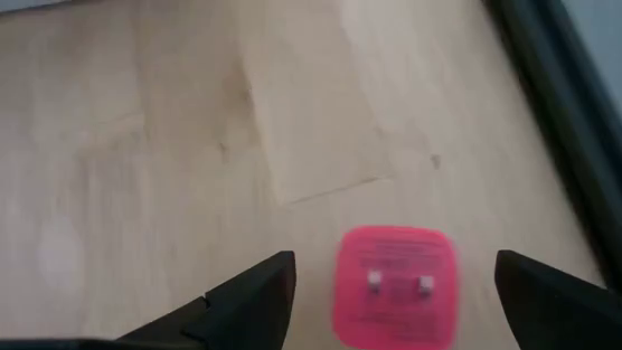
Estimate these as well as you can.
**Question:** In the picture, would the black frame rail located at (582,145) be moved right or left to get to the pink cube located at (396,287)?
**Answer:** left

**Question:** If the gripper moves 6.2 centimetres forward, will its fingertips overshoot the black frame rail located at (582,145)? Reply YES or NO.
**Answer:** YES

